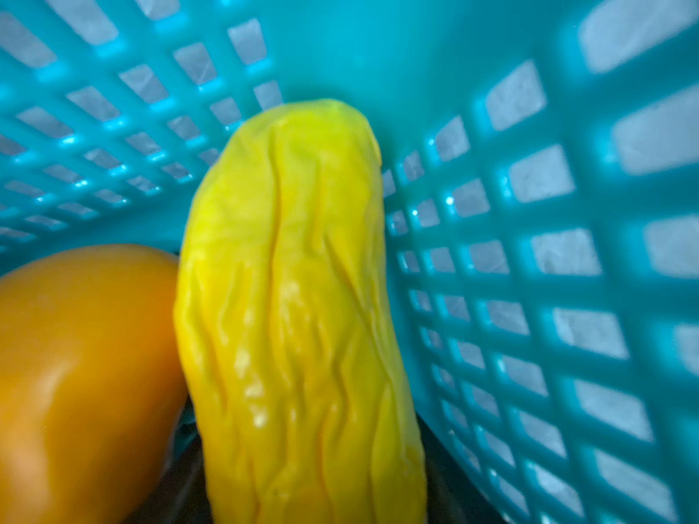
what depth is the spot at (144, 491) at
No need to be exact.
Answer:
73 millimeters.
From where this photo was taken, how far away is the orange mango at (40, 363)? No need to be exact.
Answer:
62 millimeters.
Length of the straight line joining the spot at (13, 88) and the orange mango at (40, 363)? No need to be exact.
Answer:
62 millimeters.
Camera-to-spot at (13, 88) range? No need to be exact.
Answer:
60 millimeters.
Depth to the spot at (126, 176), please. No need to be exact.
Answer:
86 millimeters.
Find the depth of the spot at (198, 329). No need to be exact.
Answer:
63 millimeters.
